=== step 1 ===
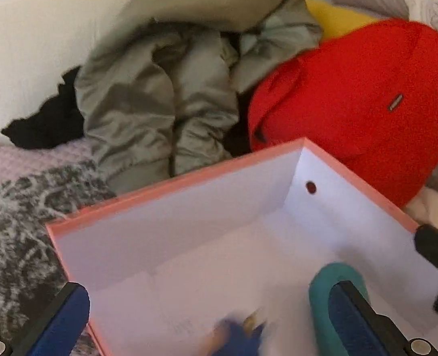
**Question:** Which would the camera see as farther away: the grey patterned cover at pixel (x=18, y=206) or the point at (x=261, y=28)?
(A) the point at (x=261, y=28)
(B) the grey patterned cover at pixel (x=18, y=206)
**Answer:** (A)

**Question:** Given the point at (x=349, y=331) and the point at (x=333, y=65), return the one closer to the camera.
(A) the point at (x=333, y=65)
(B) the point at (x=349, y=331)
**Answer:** (B)

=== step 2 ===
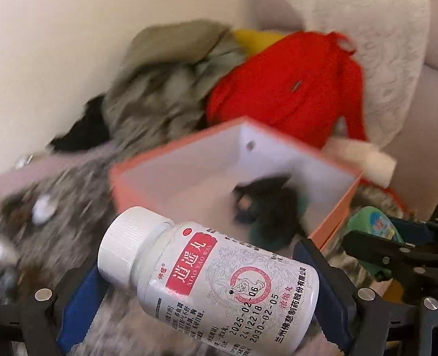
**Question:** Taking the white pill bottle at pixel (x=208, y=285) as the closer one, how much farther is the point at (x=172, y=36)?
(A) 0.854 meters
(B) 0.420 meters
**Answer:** (B)

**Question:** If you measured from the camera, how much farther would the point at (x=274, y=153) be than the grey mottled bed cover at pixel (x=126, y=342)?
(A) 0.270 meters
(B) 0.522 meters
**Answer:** (A)

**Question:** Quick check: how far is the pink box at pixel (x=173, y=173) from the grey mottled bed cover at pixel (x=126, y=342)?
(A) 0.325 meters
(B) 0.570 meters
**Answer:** (A)

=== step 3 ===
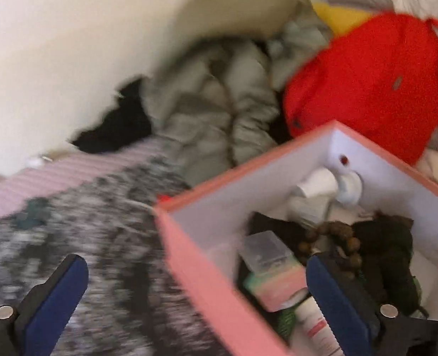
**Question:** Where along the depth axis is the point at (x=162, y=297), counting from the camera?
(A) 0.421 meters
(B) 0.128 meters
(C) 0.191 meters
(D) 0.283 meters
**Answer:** (D)

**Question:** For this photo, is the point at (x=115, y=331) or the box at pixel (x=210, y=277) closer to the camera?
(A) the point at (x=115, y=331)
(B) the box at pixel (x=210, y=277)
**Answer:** (B)

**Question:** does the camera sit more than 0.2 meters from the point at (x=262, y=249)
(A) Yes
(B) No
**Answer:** (A)

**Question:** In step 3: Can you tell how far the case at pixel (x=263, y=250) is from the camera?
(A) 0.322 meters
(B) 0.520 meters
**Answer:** (A)

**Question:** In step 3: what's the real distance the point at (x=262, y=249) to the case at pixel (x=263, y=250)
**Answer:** 0.003 meters.

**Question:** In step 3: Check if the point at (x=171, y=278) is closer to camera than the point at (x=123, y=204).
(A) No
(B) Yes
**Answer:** (B)

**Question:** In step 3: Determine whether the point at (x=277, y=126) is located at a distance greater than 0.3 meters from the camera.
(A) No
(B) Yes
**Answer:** (B)

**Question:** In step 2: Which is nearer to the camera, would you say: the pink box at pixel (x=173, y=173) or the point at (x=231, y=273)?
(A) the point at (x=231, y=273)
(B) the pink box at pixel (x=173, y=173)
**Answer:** (A)

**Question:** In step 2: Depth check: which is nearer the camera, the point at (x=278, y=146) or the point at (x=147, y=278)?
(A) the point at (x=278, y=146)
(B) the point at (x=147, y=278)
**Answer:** (B)

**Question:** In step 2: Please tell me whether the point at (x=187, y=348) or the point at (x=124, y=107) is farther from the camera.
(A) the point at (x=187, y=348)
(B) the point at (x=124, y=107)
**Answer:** (B)

